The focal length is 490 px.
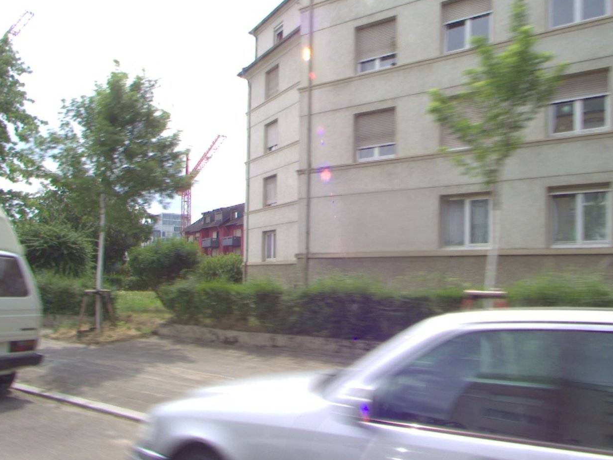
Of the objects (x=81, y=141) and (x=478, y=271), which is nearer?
(x=81, y=141)

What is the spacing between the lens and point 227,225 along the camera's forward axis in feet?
261

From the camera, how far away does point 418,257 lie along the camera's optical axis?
15.5 meters

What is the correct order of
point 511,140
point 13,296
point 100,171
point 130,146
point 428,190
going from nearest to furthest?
point 13,296 → point 511,140 → point 100,171 → point 130,146 → point 428,190

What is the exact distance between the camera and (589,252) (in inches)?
497

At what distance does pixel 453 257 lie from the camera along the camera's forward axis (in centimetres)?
1486

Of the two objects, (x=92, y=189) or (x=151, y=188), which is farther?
(x=92, y=189)

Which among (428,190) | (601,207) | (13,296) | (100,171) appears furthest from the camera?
(428,190)

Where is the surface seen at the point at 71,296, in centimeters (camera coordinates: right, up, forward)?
(-655, -180, 1399)

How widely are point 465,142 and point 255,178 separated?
23675 millimetres

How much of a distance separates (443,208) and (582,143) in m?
4.26

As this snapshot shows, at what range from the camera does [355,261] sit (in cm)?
1682

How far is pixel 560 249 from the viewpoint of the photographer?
13.0 meters

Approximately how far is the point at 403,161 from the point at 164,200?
7725mm

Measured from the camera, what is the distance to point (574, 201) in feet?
44.4

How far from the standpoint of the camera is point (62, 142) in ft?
37.2

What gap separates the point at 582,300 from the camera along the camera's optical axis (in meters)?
6.53

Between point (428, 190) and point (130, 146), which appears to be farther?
point (428, 190)

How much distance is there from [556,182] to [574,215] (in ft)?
3.52

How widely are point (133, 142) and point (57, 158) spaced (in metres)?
2.05

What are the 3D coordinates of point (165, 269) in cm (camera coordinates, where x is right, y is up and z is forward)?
(-434, -118, 1534)

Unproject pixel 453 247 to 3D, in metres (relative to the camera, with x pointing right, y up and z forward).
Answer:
(4.65, -0.54, 15.11)

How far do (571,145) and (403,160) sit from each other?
5008mm
